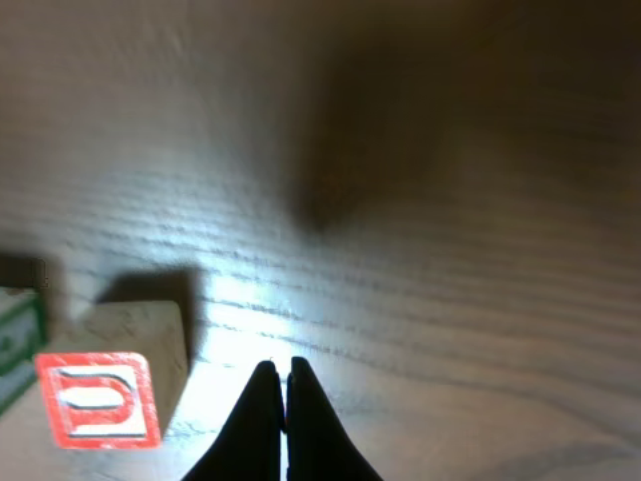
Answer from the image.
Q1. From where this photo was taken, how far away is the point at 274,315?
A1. About 13.4 cm.

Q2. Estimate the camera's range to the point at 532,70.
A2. About 11.5 cm.

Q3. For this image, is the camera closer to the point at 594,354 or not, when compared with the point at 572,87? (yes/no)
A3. No.

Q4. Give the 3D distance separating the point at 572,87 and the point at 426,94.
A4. About 3.7 cm.

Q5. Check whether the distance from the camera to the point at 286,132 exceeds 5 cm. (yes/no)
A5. Yes.

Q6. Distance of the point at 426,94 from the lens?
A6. About 11.6 cm.

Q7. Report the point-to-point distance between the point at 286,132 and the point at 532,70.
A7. About 6.5 cm.

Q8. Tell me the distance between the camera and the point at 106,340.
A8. About 11.1 cm.

